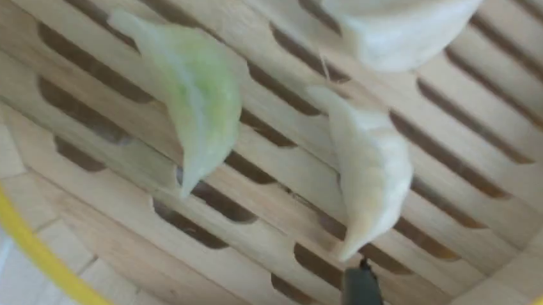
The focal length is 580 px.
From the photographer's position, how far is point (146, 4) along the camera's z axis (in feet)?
0.608

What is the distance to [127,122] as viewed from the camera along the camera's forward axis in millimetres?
190

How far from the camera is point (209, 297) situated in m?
0.199

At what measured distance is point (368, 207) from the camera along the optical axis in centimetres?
19.0

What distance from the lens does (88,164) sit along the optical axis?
19.1 cm

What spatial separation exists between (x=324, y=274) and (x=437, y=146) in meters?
0.058

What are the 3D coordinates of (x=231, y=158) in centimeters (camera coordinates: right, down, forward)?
(-1.4, 0.2, 19.7)

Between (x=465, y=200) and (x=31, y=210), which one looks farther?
(x=465, y=200)

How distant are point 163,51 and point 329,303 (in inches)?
4.01

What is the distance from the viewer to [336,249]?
0.198 meters

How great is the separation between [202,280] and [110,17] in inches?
3.62

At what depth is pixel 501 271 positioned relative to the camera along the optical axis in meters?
0.200

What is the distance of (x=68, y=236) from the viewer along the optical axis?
0.612 ft

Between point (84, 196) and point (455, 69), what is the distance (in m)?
0.132

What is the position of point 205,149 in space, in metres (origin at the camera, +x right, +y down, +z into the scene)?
(-0.021, -0.001, 0.184)

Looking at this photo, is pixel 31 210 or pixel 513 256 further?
pixel 513 256

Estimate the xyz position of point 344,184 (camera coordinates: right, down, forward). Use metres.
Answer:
(0.024, 0.011, 0.190)

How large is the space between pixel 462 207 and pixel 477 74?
0.147ft

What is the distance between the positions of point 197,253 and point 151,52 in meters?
0.070

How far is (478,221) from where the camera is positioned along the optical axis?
0.198 metres
